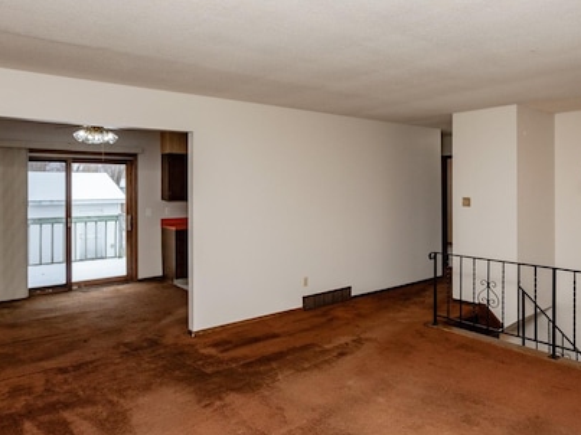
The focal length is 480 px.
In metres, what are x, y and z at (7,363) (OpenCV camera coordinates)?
(-2.57, 1.34, 4.52)

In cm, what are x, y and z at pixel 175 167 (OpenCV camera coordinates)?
(-188, -82, 799)

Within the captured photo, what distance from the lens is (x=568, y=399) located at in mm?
3394

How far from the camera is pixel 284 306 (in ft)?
19.8

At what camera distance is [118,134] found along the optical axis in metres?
7.85

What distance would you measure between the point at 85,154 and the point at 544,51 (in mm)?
6617

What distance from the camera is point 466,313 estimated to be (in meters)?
5.97

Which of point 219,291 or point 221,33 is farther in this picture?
point 219,291

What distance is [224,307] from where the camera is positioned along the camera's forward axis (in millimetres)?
5451

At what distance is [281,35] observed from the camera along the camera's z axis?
3123 millimetres

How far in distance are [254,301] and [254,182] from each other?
1.43 m

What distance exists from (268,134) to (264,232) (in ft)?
3.89

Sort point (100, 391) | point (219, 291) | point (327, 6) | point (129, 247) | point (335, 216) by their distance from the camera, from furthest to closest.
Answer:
1. point (129, 247)
2. point (335, 216)
3. point (219, 291)
4. point (100, 391)
5. point (327, 6)

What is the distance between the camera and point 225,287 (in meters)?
5.46

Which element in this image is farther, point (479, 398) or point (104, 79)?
point (104, 79)

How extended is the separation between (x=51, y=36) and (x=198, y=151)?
6.89 feet

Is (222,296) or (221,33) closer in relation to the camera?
(221,33)

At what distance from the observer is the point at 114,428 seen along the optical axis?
3.21m

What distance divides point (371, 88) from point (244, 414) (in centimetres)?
319

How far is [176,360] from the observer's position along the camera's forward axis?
4446 millimetres

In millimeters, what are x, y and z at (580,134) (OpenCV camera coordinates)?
(3744, -1071, 5914)

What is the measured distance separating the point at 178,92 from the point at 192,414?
317 cm

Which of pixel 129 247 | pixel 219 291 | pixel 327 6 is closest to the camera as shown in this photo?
pixel 327 6
